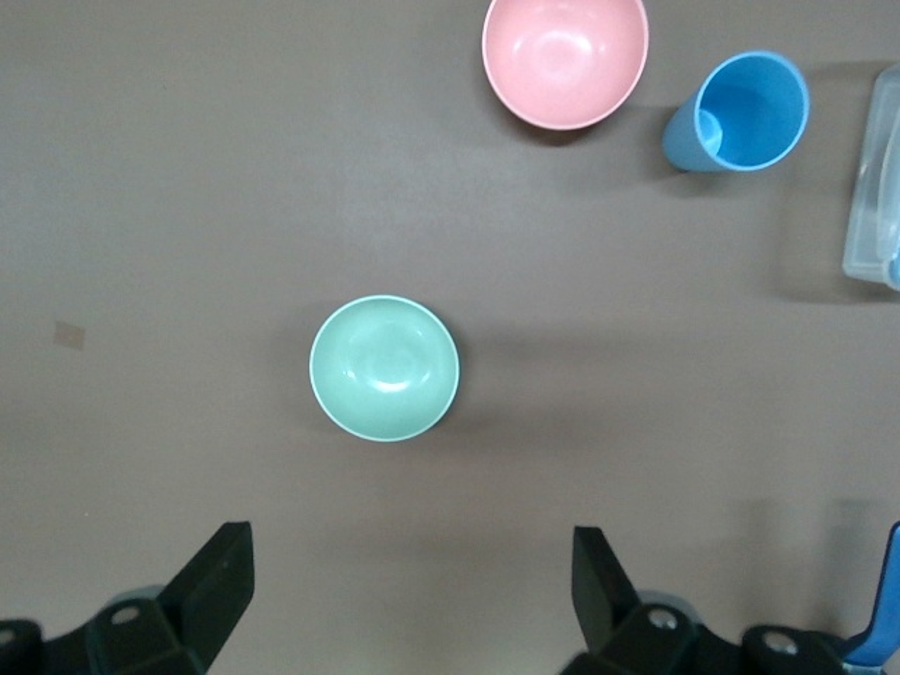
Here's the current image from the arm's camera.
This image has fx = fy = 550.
Prompt: How big is the sideways gap from the hand to the green bowl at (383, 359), and which way in m?
Response: left 0.06

Prompt: Does the TCP fall short of the green bowl after 0.3 m along its heading?
Response: Yes

